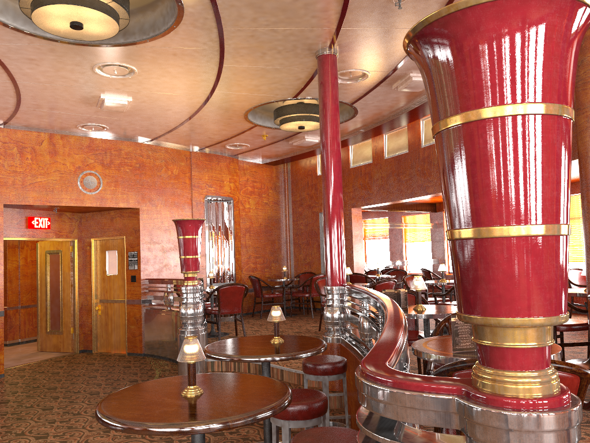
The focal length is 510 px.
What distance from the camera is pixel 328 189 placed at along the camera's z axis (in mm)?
5013

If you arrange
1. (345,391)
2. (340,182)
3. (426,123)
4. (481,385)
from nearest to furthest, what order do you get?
(481,385) < (345,391) < (340,182) < (426,123)

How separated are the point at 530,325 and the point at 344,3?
379 centimetres

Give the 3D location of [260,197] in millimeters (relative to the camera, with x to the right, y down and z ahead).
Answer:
(-740, -658, 10846)

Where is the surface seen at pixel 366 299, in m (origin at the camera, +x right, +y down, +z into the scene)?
(0.55, 0.54, 3.88)

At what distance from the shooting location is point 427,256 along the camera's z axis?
37.6 ft

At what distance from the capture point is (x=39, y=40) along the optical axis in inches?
184

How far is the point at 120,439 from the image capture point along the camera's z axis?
177 inches

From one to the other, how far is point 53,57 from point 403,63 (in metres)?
3.62

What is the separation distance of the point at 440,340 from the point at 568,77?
5.70 ft

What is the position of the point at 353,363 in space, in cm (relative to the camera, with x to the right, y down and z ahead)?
(49, 113, 431)

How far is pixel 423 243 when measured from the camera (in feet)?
37.4

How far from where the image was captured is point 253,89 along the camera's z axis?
246 inches

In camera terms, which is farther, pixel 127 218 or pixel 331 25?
pixel 127 218

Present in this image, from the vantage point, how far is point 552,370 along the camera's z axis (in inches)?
40.0

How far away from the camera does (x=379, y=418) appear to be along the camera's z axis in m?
1.30

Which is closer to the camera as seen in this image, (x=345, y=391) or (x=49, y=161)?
(x=345, y=391)

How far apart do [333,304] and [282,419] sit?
219 cm

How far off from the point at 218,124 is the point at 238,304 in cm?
276

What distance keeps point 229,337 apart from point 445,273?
595 centimetres

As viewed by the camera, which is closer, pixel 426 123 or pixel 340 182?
pixel 340 182

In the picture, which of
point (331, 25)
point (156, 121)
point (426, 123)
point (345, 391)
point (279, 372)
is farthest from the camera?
point (426, 123)

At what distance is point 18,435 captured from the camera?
185 inches
